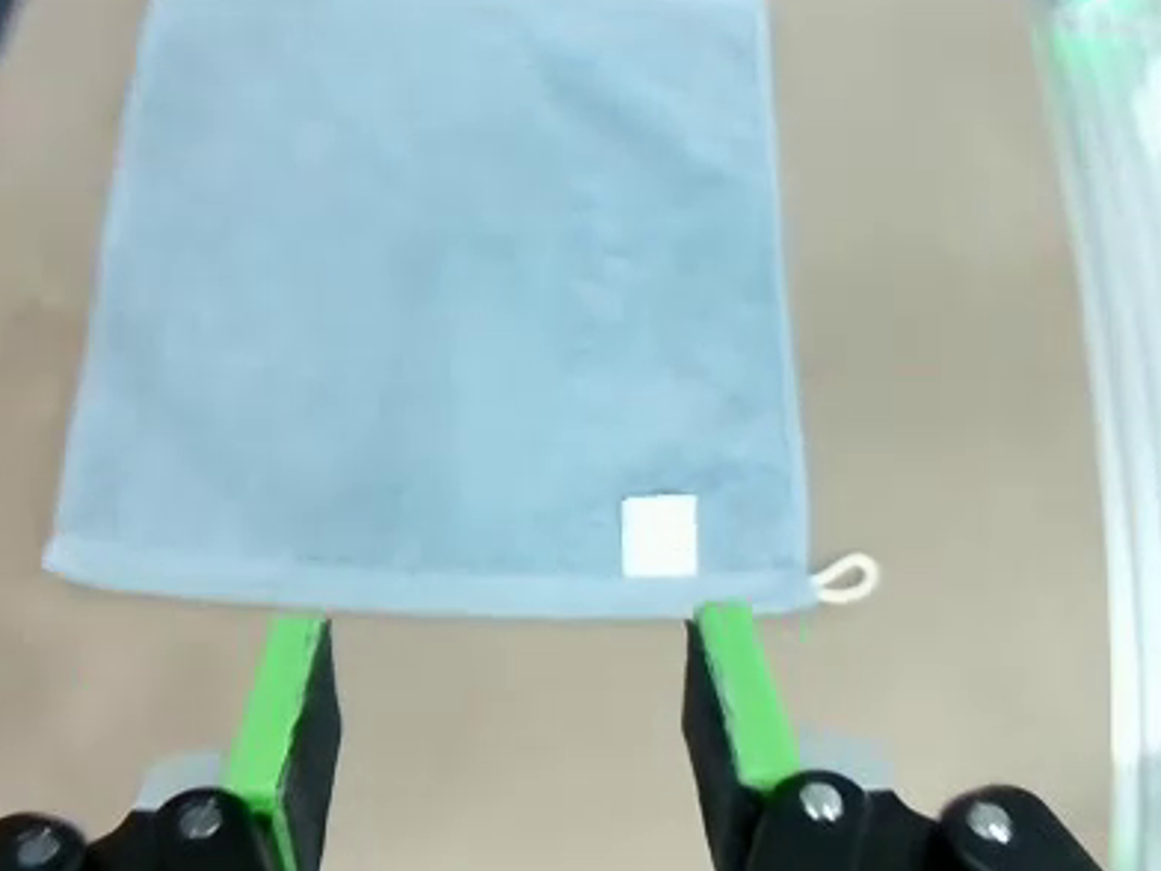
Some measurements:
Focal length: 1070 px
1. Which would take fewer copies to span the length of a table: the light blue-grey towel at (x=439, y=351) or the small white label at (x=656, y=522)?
the light blue-grey towel
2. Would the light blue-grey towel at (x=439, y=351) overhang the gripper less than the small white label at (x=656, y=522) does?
no
